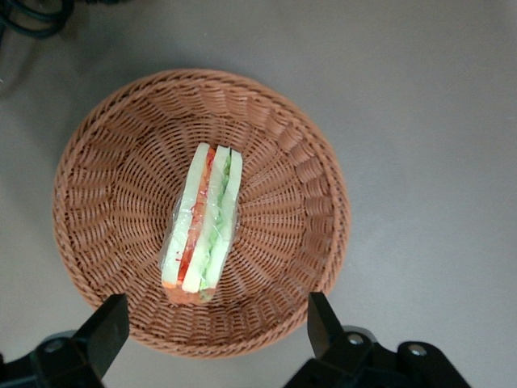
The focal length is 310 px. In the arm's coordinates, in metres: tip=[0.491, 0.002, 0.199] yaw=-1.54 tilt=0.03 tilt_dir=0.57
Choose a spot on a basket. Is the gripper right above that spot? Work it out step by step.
Basket: pixel (279, 210)
Spot straight below the gripper: (251, 222)
Offset right in the image: about 0.030 m
Offset up in the image: about 0.013 m
Image right, in the arm's axes = (cos(yaw), sin(yaw)) = (cos(-1.54), sin(-1.54)) = (0.031, -1.000)
Image up, in the arm's axes = (-sin(yaw), cos(yaw)) = (1.000, 0.031)
Move = offset right * image right + offset up * image up = 0.030 * (0.031, -1.000) + 0.013 * (1.000, 0.031) = (0.014, -0.030) m
New position = tip + move = (0.491, 0.002) + (0.014, -0.030) = (0.505, -0.028) m
Distance to move = sqrt(0.014^2 + (-0.030)^2) = 0.033 m
Lined up (within 0.02 m)? 0.033 >= 0.02, so no
